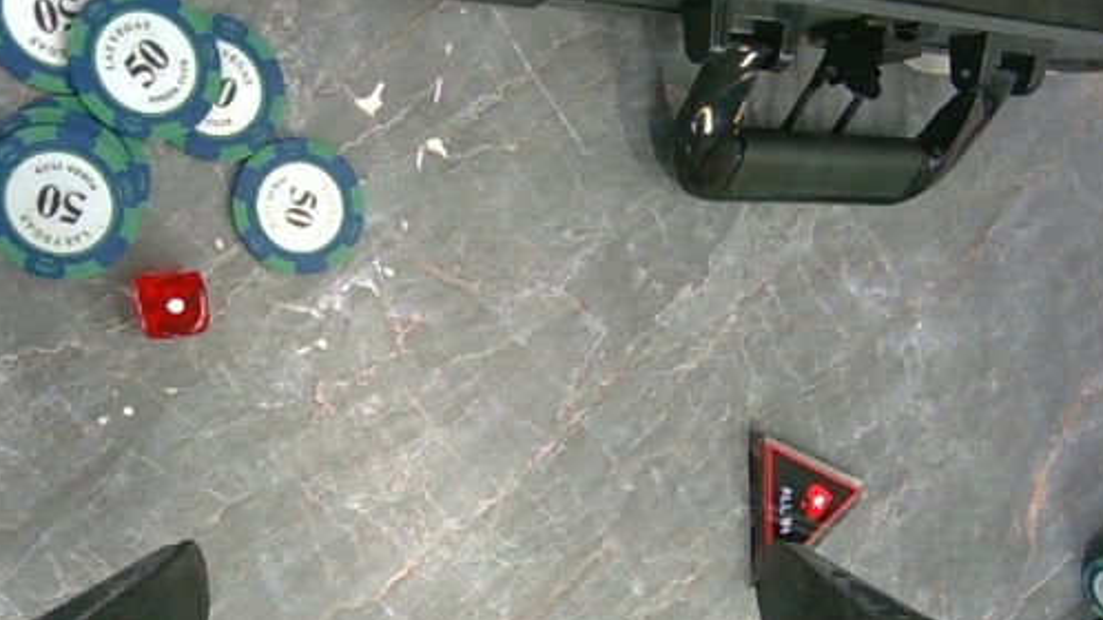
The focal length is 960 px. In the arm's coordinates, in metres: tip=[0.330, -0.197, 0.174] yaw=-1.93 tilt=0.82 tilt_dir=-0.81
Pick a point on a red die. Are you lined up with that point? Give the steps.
Red die: at (171, 304)
Going straight down, the gripper lands at: (256, 424)
Offset right in the image ≈ -0.026 m
Offset up in the image ≈ 0.037 m
Image right, in the arm's axes = (cos(yaw), sin(yaw)) = (cos(-1.93), sin(-1.93)) = (-0.352, -0.936)
Image up, in the arm's axes = (-sin(yaw), cos(yaw)) = (0.936, -0.352)
Move = offset right * image right + offset up * image up = -0.026 * (-0.352, -0.936) + 0.037 * (0.936, -0.352) = (0.044, 0.011) m
Goal = tip + move = (0.330, -0.197) + (0.044, 0.011) = (0.374, -0.186) m
Distance to move = sqrt(0.044^2 + 0.011^2) = 0.045 m
Lined up (within 0.02 m)? 0.045 >= 0.02, so no
